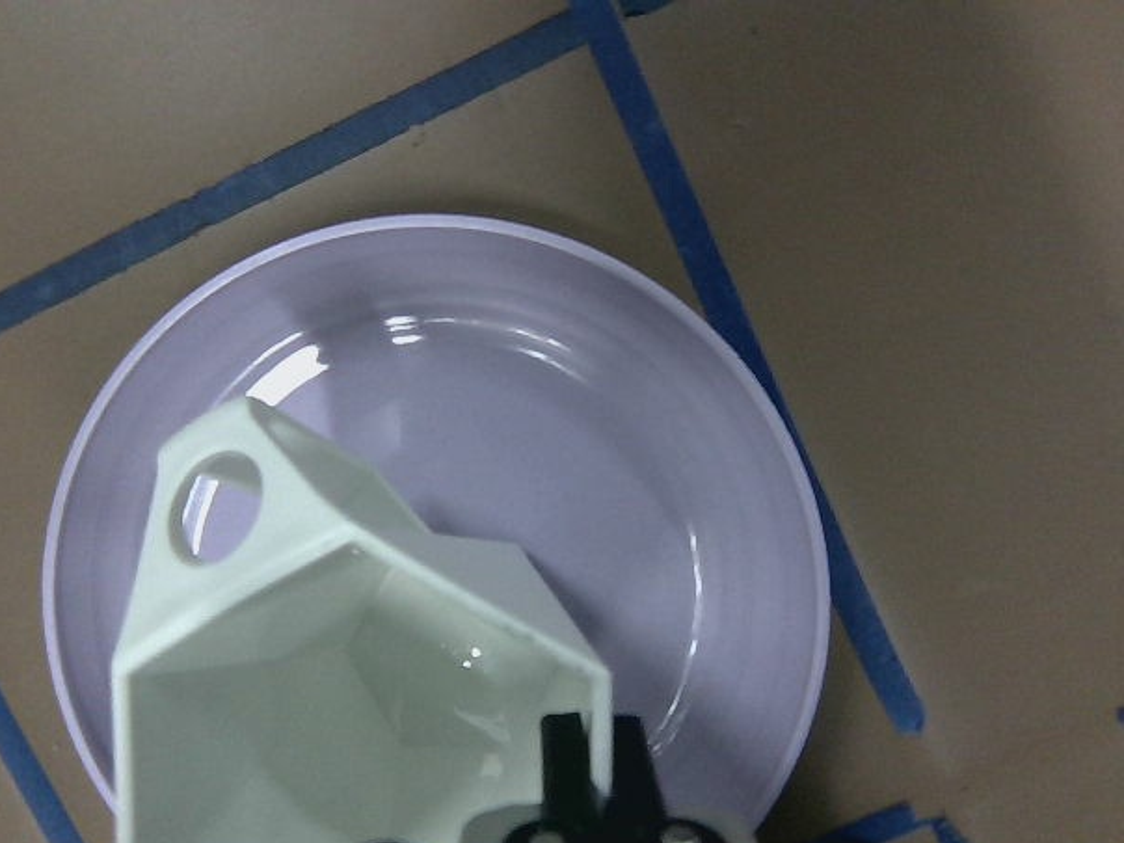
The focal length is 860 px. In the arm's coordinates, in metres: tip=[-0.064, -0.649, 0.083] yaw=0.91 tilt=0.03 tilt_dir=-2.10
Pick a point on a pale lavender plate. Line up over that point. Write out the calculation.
Pale lavender plate: at (680, 468)
Going straight down, the gripper lands at: (586, 627)
Offset right in the picture ≈ 0.024 m
Offset up in the picture ≈ 0.045 m
Picture right, in the arm's axes = (cos(yaw), sin(yaw)) = (cos(0.91), sin(0.91)) = (0.614, 0.790)
Picture up, in the arm's axes = (-sin(yaw), cos(yaw)) = (-0.790, 0.614)
Move = offset right × picture right + offset up × picture up = 0.024 × (0.614, 0.790) + 0.045 × (-0.790, 0.614) = (-0.021, 0.047) m
New position = tip + move = (-0.064, -0.649) + (-0.021, 0.047) = (-0.085, -0.602) m
Distance to move = √((-0.021)² + 0.047²) = 0.051 m
Already lined up (within 0.02 m)? 0.051 ≥ 0.02, so no
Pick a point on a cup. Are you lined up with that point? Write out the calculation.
Cup: at (343, 633)
Going straight down, the gripper lands at: (586, 627)
Offset right in the picture ≈ -0.063 m
Offset up in the picture ≈ 0.006 m
Picture right, in the arm's axes = (cos(yaw), sin(yaw)) = (cos(0.91), sin(0.91)) = (0.614, 0.790)
Picture up, in the arm's axes = (-sin(yaw), cos(yaw)) = (-0.790, 0.614)
Move = offset right × picture right + offset up × picture up = -0.063 × (0.614, 0.790) + 0.006 × (-0.790, 0.614) = (-0.043, -0.046) m
New position = tip + move = (-0.064, -0.649) + (-0.043, -0.046) = (-0.107, -0.695) m
Distance to move = √((-0.043)² + (-0.046)²) = 0.063 m
Lined up (within 0.02 m)? 0.063 ≥ 0.02, so no
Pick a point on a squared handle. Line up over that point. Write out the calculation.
Squared handle: at (214, 505)
Going straight down, the gripper lands at: (586, 627)
Offset right in the picture ≈ -0.099 m
Offset up in the picture ≈ 0.037 m
Picture right, in the arm's axes = (cos(yaw), sin(yaw)) = (cos(0.91), sin(0.91)) = (0.614, 0.790)
Picture up, in the arm's axes = (-sin(yaw), cos(yaw)) = (-0.790, 0.614)
Move = offset right × picture right + offset up × picture up = -0.099 × (0.614, 0.790) + 0.037 × (-0.790, 0.614) = (-0.090, -0.055) m
New position = tip + move = (-0.064, -0.649) + (-0.090, -0.055) = (-0.154, -0.704) m
Distance to move = √((-0.090)² + (-0.055)²) = 0.105 m
Already lined up (within 0.02 m)? 0.105 ≥ 0.02, so no
